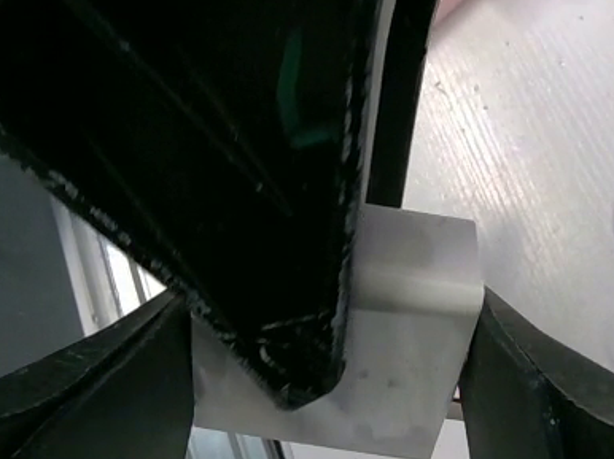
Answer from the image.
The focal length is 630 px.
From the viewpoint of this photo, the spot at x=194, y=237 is 10.1 cm away.
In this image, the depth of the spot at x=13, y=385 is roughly 8.7 cm.
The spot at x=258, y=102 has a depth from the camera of 8.9 cm.
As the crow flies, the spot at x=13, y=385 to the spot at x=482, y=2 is 38.5 cm.
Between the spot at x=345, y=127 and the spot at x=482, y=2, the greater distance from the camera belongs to the spot at x=482, y=2.
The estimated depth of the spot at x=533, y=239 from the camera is 35.5 cm.
